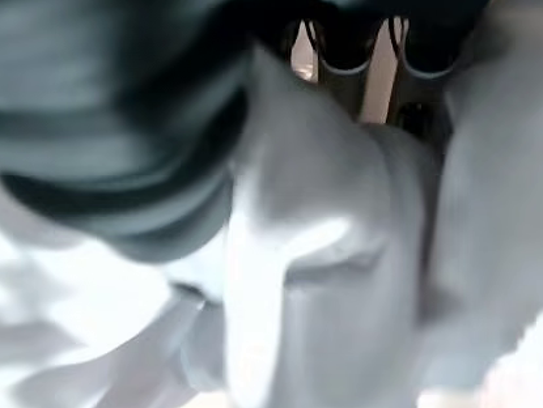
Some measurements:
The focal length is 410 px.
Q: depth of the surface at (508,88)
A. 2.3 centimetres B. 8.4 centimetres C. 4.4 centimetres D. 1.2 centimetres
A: B.
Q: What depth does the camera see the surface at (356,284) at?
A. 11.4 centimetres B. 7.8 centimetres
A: B.
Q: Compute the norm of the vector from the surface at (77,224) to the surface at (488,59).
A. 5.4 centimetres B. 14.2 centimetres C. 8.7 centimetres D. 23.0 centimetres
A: C.
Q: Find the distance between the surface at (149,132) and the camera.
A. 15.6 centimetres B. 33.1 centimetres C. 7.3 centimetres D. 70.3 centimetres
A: C.
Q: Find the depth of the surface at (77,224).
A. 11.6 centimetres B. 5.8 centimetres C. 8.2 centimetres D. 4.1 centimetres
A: C.
